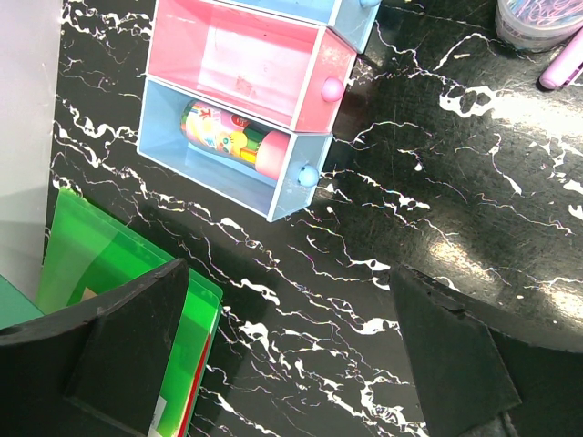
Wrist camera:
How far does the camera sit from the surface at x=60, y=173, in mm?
Approximately 532 mm.
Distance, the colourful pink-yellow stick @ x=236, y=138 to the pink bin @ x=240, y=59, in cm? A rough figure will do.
My estimate is 9 cm.
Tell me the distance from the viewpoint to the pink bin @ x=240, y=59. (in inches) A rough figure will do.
Maybe 14 in.
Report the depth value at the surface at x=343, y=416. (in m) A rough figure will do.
That's 0.38 m.
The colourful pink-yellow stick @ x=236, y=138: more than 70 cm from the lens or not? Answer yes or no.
no
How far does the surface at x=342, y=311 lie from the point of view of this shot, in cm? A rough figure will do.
Roughly 36 cm from the viewpoint.
